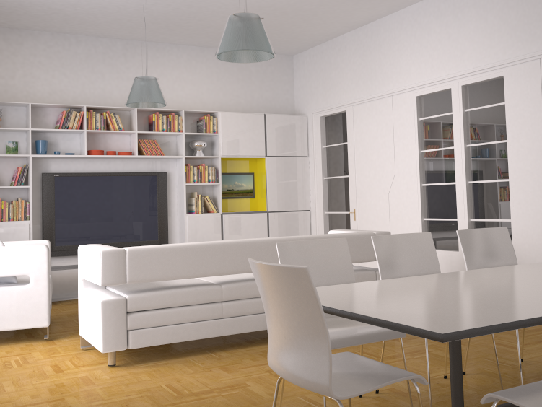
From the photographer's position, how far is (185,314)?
493 centimetres

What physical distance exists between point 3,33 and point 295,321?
730 cm

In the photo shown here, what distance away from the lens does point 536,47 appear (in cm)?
605

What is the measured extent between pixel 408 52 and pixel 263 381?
4.93 metres

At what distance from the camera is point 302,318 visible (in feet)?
7.80

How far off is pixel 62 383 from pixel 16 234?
4.06m

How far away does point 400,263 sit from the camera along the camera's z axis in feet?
13.0

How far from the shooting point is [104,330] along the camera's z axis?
465cm

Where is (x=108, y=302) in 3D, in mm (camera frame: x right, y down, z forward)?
(-1155, 703, 4660)

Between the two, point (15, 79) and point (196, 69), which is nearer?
point (15, 79)

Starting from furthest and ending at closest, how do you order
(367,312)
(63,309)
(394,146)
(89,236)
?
(89,236) > (394,146) > (63,309) > (367,312)

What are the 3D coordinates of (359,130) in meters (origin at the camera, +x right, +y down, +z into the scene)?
(1.22, -0.99, 8.69)

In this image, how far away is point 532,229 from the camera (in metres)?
6.20

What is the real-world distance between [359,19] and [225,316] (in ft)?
15.6

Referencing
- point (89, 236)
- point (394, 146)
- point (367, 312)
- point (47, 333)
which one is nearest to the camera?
point (367, 312)

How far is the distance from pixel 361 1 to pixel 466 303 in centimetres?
563

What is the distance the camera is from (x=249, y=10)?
25.3 ft

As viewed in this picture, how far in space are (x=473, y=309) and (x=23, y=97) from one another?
7344 mm

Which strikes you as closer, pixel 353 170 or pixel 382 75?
pixel 382 75

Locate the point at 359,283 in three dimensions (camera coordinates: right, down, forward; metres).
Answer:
(0.46, 0.41, 3.29)

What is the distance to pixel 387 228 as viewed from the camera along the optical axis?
8216mm

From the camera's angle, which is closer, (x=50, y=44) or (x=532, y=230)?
(x=532, y=230)

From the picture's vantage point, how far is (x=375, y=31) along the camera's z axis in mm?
8287
